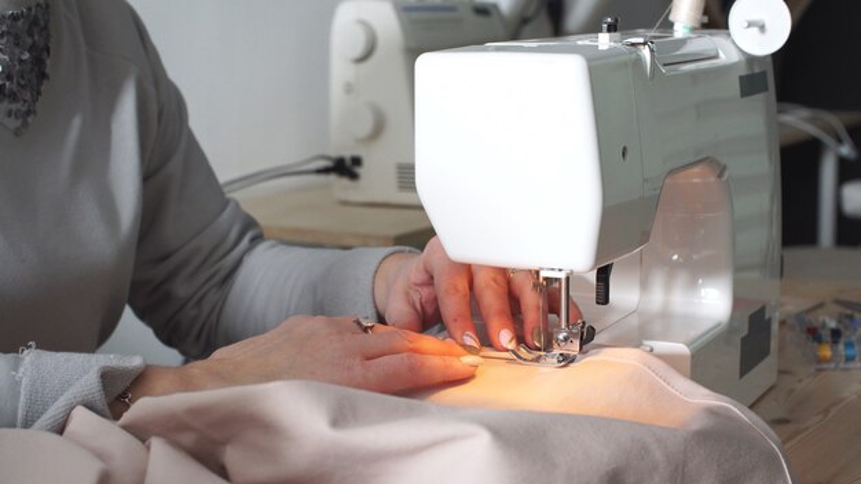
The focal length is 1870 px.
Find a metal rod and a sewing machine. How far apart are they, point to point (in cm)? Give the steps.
Metal rod: pixel (564, 300), depth ≈ 100.0 cm
Sewing machine: pixel (616, 190), depth ≈ 96.1 cm
Offset in the image plane ≈ 6.3 cm
Depth offset = 100.0 - 96.1 = 3.9 cm
Straight-line distance = sqrt(offset in the image plane^2 + depth offset^2) = sqrt(6.3^2 + 3.9^2) = 7.4 cm
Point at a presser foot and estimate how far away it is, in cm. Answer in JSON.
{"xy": [561, 347], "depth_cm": 100.9}
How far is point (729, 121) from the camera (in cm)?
111.0
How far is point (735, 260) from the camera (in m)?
1.12
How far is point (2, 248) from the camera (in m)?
1.11
